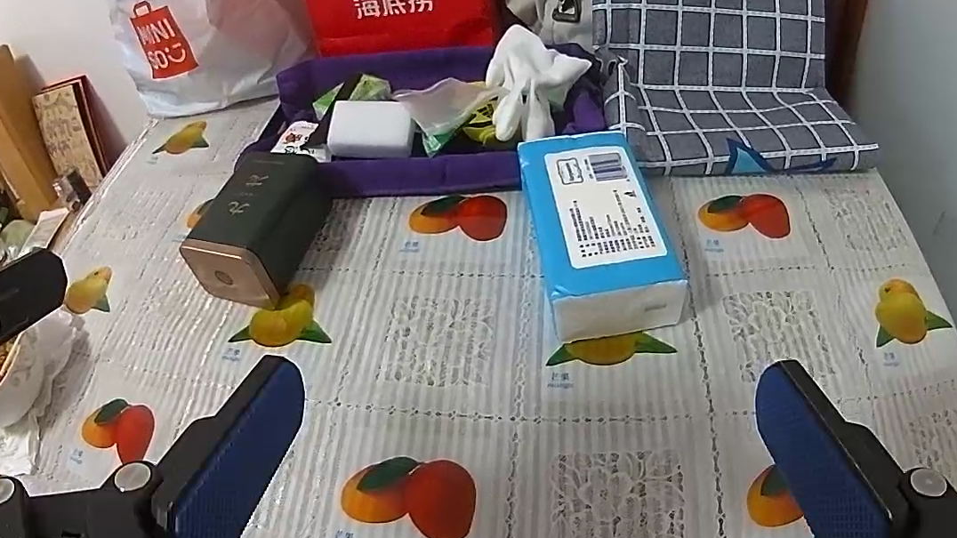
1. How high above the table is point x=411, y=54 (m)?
~0.036 meters
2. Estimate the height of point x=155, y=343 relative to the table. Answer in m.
~0.000 meters
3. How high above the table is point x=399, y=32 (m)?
~0.054 meters
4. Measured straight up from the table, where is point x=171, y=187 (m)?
~0.000 meters
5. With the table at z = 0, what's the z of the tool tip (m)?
~0.208 meters
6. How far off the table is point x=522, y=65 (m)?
~0.074 meters
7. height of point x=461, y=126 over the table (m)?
~0.045 meters
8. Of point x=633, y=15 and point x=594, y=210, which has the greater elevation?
Point x=633, y=15
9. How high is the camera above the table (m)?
~0.324 meters
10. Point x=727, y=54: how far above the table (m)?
~0.053 meters
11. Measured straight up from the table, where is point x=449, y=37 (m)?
~0.042 meters
